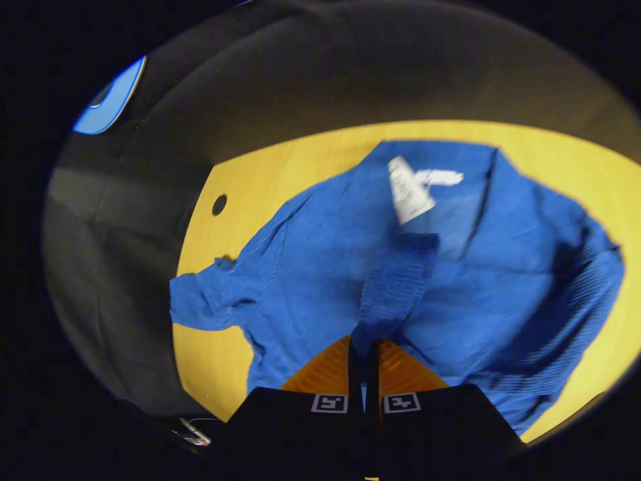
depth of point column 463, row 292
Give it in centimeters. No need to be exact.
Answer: roughly 16 centimeters
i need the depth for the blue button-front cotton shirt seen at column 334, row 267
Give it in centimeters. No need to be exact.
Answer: roughly 25 centimeters
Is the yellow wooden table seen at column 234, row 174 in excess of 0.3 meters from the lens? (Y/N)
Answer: Y
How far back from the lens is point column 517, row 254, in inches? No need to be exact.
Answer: roughly 6 inches
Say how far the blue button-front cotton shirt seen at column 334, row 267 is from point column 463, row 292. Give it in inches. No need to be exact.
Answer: roughly 6 inches
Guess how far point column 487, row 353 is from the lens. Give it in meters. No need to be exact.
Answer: roughly 0.13 meters
